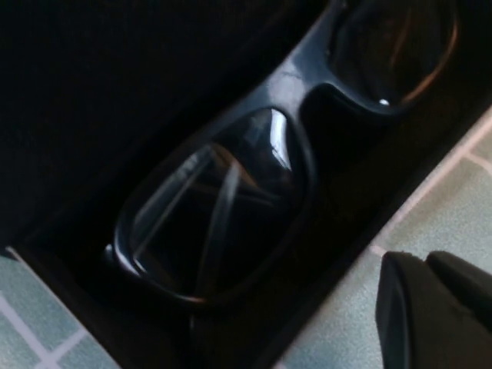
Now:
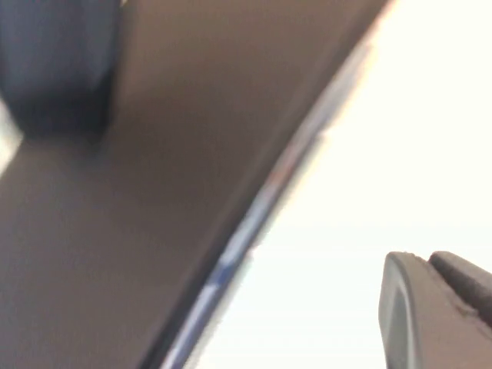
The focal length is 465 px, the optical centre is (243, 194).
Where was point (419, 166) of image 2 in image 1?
out of view
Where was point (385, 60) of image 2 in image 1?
out of view
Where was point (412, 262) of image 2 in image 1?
on the gripper
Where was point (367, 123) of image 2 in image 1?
out of view
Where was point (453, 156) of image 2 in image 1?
out of view
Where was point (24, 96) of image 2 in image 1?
out of view
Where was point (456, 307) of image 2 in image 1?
on the gripper
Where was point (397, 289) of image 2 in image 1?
on the gripper
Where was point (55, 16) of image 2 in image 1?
out of view
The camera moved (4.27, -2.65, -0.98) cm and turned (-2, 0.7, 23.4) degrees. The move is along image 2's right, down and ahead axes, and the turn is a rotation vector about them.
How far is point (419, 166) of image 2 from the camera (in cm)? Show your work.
In image 1: out of view, so can't triangulate
Estimated depth ≈ 16.3 cm
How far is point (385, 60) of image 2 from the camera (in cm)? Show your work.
In image 1: out of view, so can't triangulate
Estimated depth ≈ 17.1 cm
